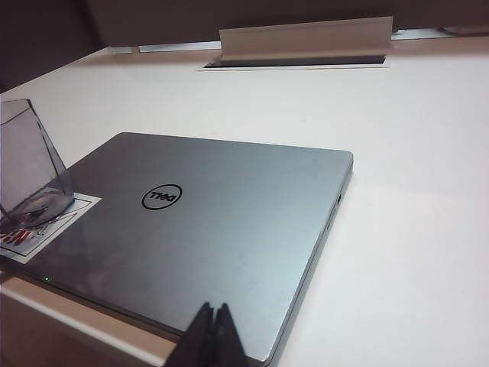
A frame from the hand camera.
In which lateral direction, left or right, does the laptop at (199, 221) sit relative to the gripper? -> Left
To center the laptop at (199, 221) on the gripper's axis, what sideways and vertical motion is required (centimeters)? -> Left by 3.7 cm, then down by 10.1 cm
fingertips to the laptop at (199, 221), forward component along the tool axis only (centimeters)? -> 17.2 cm
